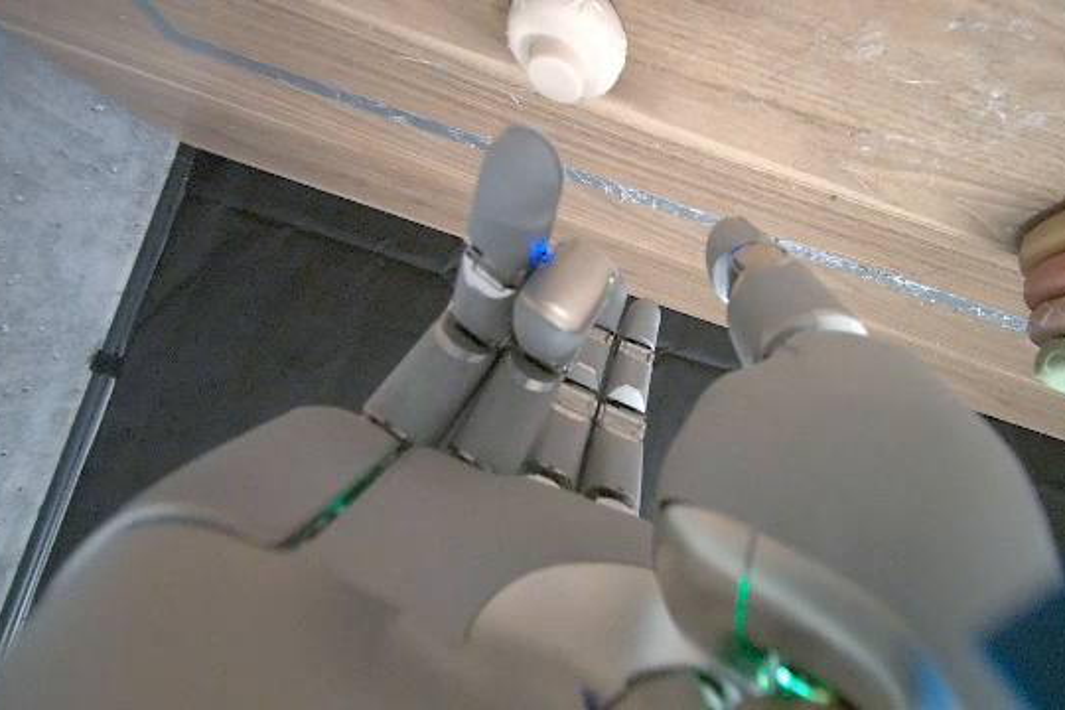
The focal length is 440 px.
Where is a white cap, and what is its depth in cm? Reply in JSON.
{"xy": [567, 38], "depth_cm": 17.1}
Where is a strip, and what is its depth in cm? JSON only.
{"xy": [896, 283], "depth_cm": 31.5}
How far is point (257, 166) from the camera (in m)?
0.531
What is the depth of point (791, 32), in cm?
16.0
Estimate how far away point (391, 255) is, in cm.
54.1
